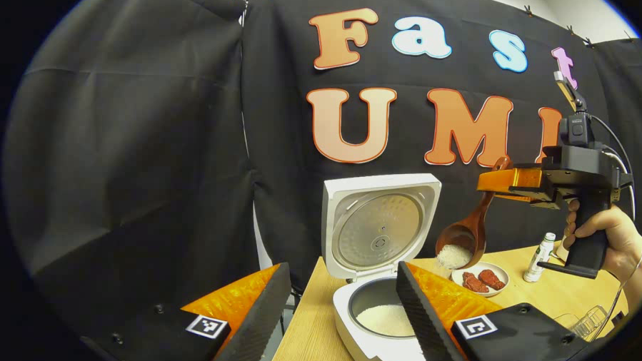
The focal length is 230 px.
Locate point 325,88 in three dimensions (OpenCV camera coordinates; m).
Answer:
(0.010, -0.391, 0.796)

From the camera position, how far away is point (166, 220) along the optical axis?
54.6cm

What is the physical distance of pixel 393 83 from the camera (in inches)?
28.14

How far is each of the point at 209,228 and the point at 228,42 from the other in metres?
0.832

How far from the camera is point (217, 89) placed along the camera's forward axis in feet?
2.393

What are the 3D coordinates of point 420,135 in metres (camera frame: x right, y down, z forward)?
(0.346, -0.181, 0.732)

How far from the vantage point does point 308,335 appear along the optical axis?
0.416m

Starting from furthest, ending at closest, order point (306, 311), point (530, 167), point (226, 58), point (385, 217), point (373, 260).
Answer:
1. point (226, 58)
2. point (306, 311)
3. point (373, 260)
4. point (385, 217)
5. point (530, 167)

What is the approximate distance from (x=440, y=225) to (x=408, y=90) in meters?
0.595

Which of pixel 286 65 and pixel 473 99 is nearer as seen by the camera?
pixel 473 99

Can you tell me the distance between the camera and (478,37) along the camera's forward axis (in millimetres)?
564

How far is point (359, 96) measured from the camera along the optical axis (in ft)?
2.504

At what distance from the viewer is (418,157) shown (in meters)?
0.755

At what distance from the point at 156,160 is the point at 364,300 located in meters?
0.659

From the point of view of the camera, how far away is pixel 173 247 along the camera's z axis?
56.2 centimetres

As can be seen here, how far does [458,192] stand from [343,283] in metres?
0.553

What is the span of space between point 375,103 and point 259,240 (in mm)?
835

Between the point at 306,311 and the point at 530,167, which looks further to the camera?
the point at 306,311

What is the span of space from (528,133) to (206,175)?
3.987 feet

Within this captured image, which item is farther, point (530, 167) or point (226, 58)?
point (226, 58)

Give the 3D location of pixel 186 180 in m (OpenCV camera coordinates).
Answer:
(-0.425, 0.002, 0.629)

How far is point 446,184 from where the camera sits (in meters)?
0.748

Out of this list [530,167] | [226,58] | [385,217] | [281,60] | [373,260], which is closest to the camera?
[530,167]
